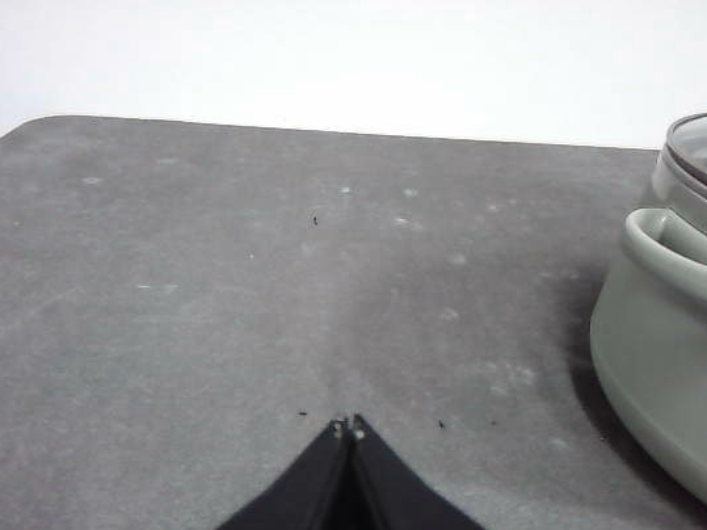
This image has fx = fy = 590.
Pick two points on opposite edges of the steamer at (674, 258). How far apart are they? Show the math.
Real size ~ 17.3 cm
Endpoints: (674, 122), (674, 478)
Size in the image = 478 - 122 = 356 px
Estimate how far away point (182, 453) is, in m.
0.279
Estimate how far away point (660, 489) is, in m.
0.279
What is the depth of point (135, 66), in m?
0.693
